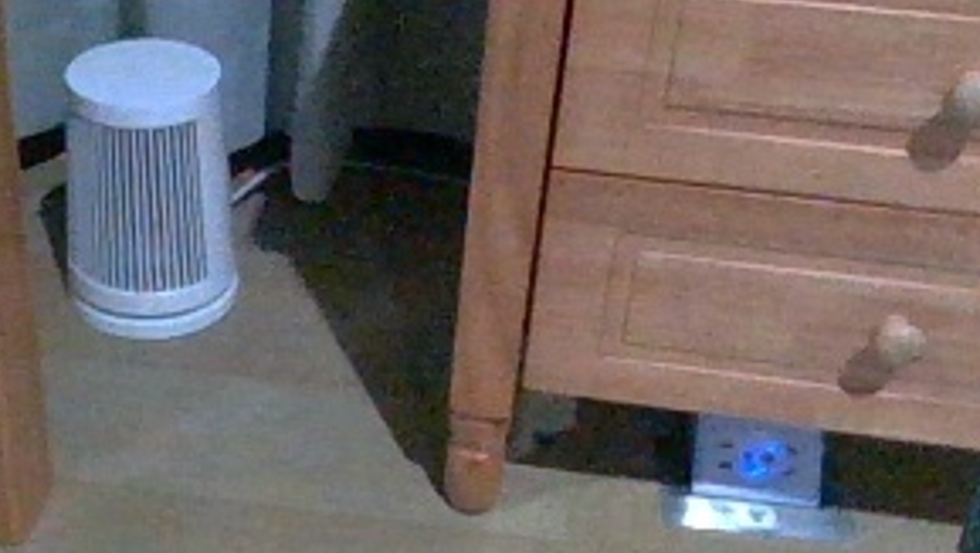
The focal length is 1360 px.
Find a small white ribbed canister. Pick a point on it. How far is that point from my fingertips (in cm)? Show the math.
Where the fingertips would meet: pixel (422, 517), depth ≈ 10.2 cm
Small white ribbed canister: pixel (150, 266), depth ≈ 94.3 cm
Forward = object depth - fingertip depth = 94.3 - 10.2 = 84.1 cm
Right of the fingertips ≈ -11.5 cm
Down from the fingertips ≈ 0.2 cm
Distance = sqrt(forward^2 + right^2 + down^2) = sqrt(84.1^2 + (-11.5)^2 + 0.2^2) = 84.9 cm
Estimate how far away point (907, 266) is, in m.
0.67
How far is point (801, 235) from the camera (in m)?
0.67
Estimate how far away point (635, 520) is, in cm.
82.1
